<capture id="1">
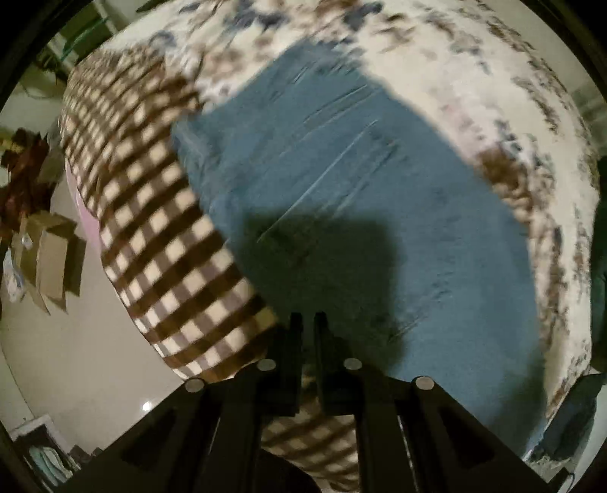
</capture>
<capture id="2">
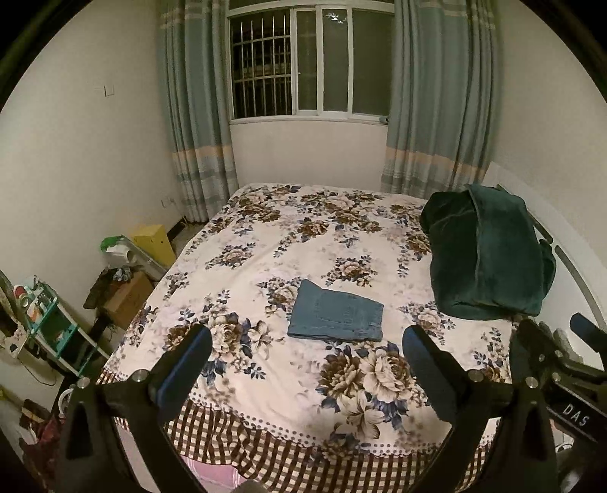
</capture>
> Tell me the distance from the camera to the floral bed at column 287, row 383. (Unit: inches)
~24.3 inches.
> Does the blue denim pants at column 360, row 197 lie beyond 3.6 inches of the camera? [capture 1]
Yes.
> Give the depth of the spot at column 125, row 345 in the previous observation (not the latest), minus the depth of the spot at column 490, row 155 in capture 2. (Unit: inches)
-45.0 inches.
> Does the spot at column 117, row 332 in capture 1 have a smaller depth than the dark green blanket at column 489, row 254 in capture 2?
Yes.
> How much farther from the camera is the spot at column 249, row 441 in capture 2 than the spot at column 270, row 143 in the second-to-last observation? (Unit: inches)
12.0 inches.
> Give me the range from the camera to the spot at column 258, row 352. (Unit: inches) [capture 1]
~6.0 inches.
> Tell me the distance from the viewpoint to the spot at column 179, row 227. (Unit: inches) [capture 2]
~85.8 inches.
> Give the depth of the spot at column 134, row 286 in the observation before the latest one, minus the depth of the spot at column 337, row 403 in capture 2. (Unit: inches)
-16.7 inches.
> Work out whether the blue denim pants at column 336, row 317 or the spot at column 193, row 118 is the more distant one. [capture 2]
The spot at column 193, row 118.
